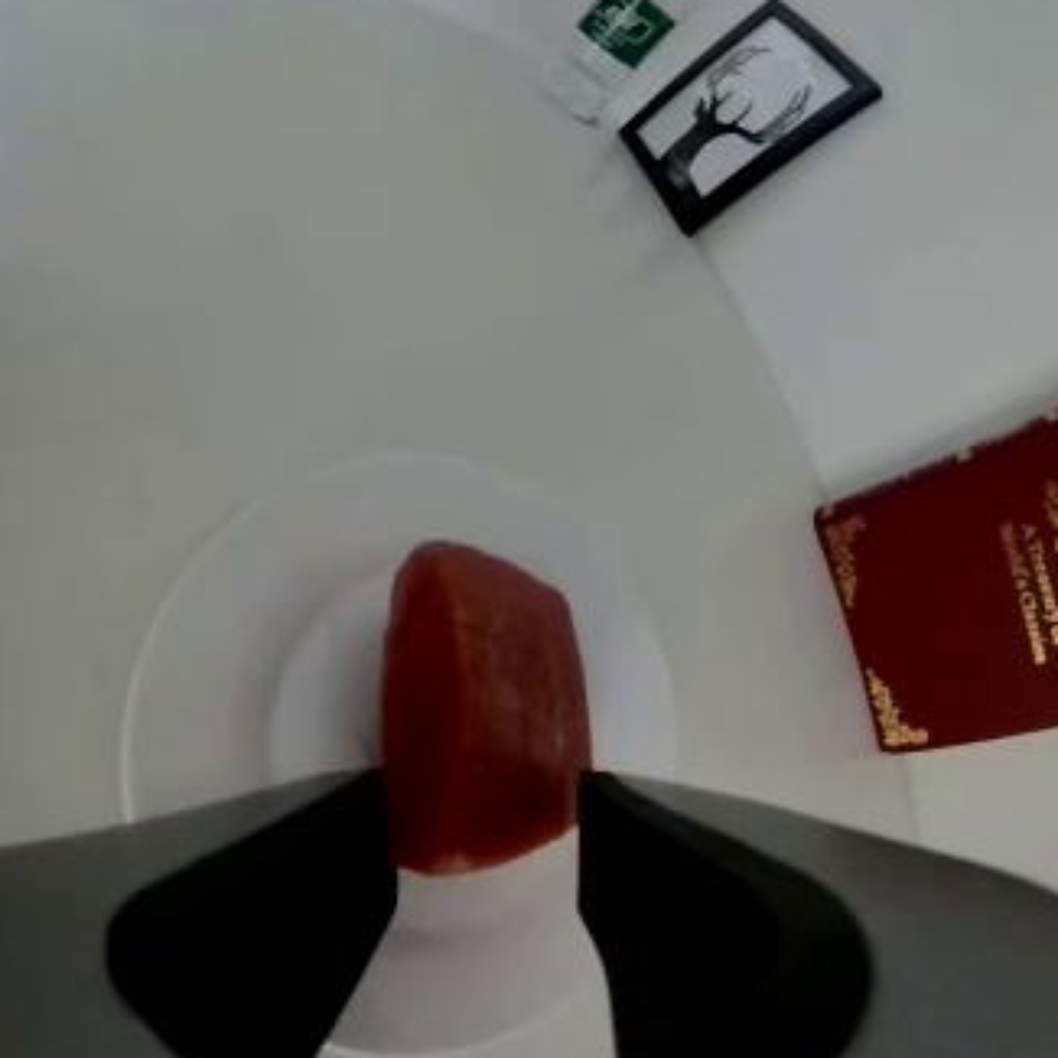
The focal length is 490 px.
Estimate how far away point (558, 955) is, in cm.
11.4
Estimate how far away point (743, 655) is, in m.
0.206
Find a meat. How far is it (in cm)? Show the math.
Location: (486, 695)
Edge pixels: (486, 555), (486, 867)
Apparent size = 867 - 555 = 312 px
True size ~ 6.5 cm
Distance from the camera = focal length * true size / apparent size = 490 * 6.5 / 312 = 10.2 cm
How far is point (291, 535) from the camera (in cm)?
11.2
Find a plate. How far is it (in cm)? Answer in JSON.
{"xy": [183, 662], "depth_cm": 9.1}
